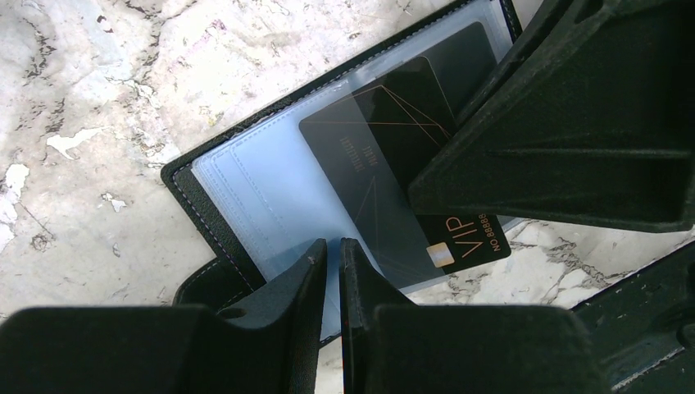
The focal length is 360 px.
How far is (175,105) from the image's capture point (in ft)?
0.437

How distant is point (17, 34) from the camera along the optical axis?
118 millimetres

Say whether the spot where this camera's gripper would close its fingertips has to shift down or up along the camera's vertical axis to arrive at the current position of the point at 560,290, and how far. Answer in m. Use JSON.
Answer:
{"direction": "down", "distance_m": 0.031}

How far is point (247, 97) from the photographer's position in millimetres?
139

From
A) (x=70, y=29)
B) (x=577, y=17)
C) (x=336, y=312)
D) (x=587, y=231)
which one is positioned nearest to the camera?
(x=577, y=17)

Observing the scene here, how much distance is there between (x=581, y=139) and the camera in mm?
103

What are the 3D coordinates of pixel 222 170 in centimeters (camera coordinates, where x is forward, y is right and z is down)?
(13.8, -5.0, -1.2)

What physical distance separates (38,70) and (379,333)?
0.500 ft

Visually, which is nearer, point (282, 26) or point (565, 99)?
point (565, 99)

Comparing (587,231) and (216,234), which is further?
(587,231)

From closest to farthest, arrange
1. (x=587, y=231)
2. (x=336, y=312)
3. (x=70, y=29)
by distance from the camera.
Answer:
(x=70, y=29) < (x=336, y=312) < (x=587, y=231)

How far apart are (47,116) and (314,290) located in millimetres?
114

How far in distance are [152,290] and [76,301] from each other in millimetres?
28

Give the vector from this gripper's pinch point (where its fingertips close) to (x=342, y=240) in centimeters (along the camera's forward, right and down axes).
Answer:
(-0.6, 0.4, -0.3)

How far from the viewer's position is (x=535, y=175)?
0.375ft

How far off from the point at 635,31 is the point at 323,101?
0.096 metres

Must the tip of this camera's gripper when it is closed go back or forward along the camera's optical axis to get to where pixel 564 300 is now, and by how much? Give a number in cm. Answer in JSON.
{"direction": "forward", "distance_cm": 4.9}

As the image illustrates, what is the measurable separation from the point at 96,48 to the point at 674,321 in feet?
1.097

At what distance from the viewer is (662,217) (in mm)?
99

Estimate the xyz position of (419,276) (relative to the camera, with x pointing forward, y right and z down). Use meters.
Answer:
(0.162, 0.031, 0.034)

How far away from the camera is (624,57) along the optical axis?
0.089 m

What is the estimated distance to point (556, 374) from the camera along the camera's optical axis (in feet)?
0.099

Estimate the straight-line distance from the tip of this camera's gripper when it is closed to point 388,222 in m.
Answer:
0.025

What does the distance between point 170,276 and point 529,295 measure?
0.584ft

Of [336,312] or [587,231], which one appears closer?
[336,312]

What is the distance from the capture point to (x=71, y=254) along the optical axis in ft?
0.443

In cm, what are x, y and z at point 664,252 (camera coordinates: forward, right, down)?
(20.8, 18.6, 3.0)
